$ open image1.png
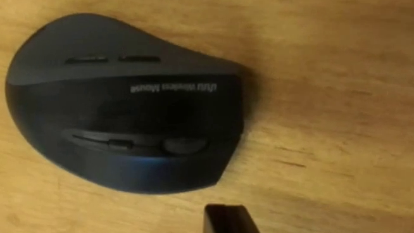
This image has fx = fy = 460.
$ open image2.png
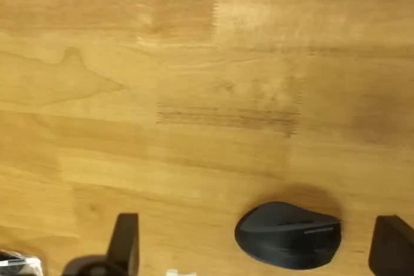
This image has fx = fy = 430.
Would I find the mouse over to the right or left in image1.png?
left
